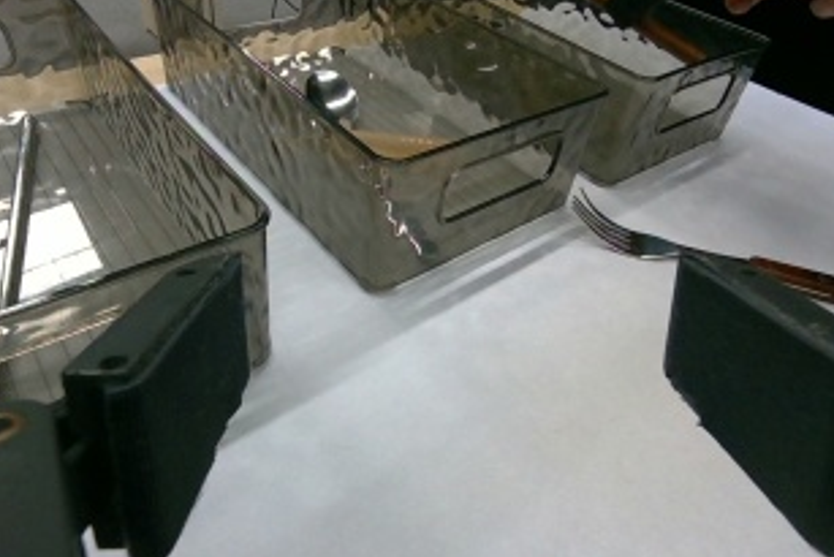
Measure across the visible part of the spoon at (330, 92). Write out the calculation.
True size: about 4.2 cm
Endpoints: (310, 75), (357, 115)
Apparent size = sqrt((357 - 310)^2 + (115 - 75)^2) = 62 px
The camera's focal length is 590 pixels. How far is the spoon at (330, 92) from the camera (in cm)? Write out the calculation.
Depth = focal length * true size / apparent size = 590 * 4.2 / 62 = 40.0 cm
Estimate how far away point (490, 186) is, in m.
0.362
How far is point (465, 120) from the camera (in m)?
0.411
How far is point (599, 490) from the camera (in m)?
0.220
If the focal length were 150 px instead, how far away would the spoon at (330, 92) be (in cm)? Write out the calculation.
Depth = focal length * true size / apparent size = 150 * 4.2 / 62 = 10.2 cm
